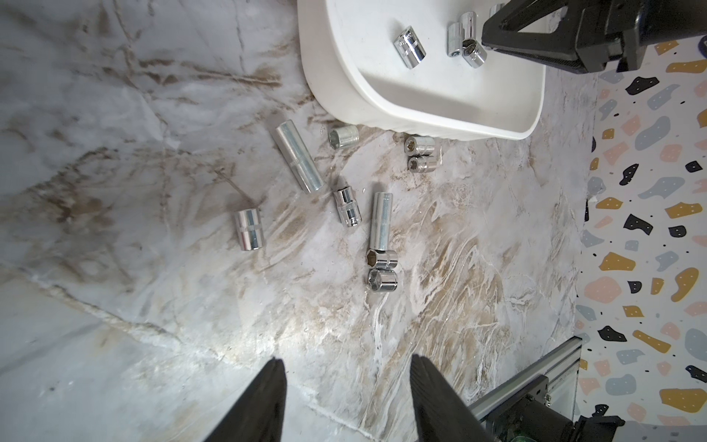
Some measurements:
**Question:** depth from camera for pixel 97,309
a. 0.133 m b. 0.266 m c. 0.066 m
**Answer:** a

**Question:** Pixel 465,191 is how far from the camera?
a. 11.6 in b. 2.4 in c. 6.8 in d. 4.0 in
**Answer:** a

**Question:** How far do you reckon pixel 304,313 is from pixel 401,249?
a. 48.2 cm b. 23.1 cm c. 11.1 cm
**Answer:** c

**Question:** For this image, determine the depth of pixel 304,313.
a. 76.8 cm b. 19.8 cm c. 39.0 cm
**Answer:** b

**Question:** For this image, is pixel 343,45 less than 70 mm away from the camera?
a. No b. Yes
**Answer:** a

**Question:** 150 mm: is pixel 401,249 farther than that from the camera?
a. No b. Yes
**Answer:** b

